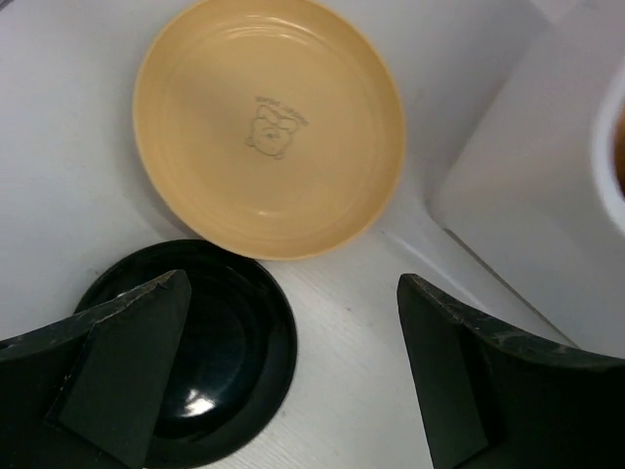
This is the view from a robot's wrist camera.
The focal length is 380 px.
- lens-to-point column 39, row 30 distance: 25.4 cm
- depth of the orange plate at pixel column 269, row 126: 29.2 cm
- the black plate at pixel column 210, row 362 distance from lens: 26.5 cm
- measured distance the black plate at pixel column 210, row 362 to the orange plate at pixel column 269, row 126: 17.7 cm
